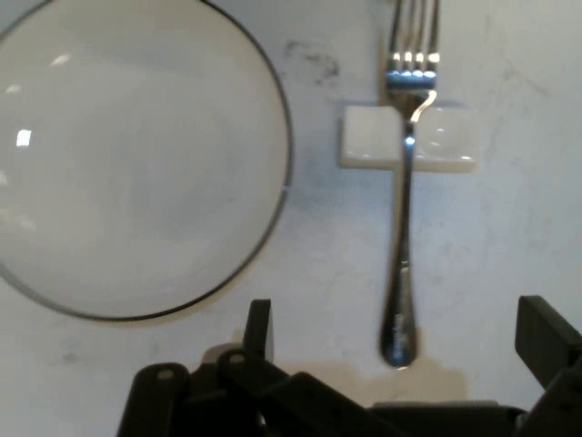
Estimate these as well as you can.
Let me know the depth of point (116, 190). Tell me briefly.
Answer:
31.4 centimeters.
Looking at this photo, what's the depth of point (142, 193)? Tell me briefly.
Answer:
Depth: 31.4 centimeters.
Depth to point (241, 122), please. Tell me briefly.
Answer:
Depth: 31.2 centimeters.
